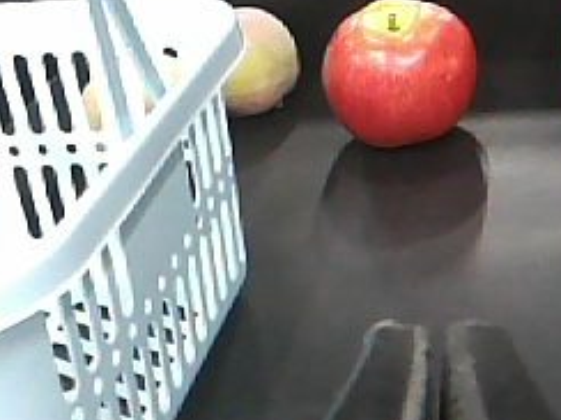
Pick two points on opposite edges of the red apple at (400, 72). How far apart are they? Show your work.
Physical span ≈ 9.6 cm
Edges: (323, 72), (477, 72)
Span in pixels = 477 − 323 = 154 px
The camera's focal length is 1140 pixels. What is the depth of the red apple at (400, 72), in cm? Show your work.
Distance from the camera = focal length × physical span / span in pixels = 1140 × 9.6 / 154 = 71.1 cm
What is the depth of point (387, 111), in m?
0.686
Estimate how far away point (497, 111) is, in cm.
75.7
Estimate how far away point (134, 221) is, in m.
0.447
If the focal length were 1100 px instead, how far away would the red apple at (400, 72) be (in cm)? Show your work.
Distance from the camera = focal length × physical span / span in pixels = 1100 × 9.6 / 154 = 68.6 cm
